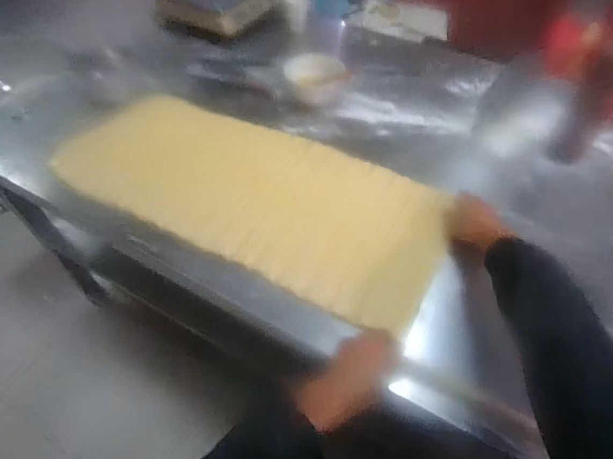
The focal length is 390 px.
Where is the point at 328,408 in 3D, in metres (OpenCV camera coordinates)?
(0.025, 0.208, 0.448)

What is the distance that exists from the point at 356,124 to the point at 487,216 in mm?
417

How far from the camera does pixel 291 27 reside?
49.14 inches

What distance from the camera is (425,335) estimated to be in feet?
1.994

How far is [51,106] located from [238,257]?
0.643 meters

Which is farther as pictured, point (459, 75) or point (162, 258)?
point (459, 75)

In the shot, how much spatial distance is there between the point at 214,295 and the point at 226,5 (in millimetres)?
1015

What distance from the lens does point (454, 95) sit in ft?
3.452

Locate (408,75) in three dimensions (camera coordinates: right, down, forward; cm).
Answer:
(29.7, -44.6, 112.0)

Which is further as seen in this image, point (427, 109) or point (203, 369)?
point (203, 369)

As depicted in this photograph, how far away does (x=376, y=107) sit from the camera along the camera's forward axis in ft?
3.306

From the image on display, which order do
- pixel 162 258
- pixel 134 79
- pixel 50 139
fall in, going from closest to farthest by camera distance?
pixel 162 258, pixel 50 139, pixel 134 79

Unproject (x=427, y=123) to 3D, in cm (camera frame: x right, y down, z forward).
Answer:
(30.7, -26.9, 97.9)

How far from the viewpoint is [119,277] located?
135.9 cm

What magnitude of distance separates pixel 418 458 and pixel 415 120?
755 mm

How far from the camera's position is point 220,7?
4.040 feet

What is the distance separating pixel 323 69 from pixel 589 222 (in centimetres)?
68.3

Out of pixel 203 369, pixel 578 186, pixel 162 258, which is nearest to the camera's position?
pixel 162 258

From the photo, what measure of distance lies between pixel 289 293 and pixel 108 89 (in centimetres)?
77.7

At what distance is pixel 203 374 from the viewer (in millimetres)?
1455

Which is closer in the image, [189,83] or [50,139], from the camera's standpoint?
[50,139]

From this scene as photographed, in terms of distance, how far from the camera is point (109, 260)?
132.5cm

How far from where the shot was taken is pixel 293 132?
0.953m
